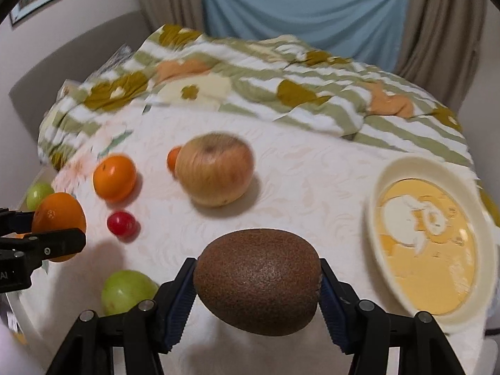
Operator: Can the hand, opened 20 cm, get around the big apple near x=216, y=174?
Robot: Yes.
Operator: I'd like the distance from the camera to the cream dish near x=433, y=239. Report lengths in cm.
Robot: Its depth is about 17.2 cm.
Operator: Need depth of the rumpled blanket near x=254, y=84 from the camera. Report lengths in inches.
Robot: Its depth is about 25.1 in.
